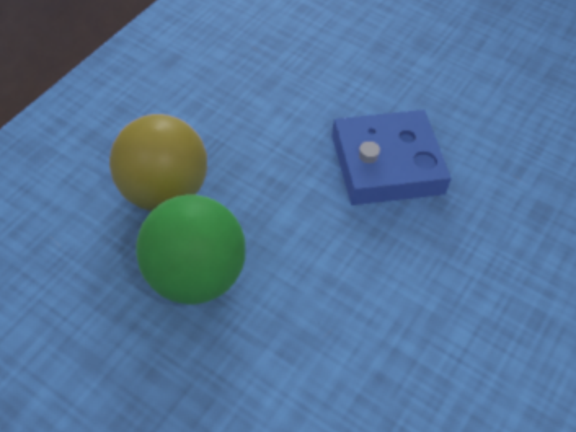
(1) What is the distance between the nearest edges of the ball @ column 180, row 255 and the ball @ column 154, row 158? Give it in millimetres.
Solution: 8
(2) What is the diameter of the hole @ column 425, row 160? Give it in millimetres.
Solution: 17
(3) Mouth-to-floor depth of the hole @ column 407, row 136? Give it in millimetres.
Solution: 5
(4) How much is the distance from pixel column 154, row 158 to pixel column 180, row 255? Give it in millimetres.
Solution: 76
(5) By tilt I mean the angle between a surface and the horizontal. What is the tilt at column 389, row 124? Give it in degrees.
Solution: 0
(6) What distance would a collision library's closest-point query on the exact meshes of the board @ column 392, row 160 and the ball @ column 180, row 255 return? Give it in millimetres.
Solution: 92
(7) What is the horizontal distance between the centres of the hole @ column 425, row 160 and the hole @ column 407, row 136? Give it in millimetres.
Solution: 25
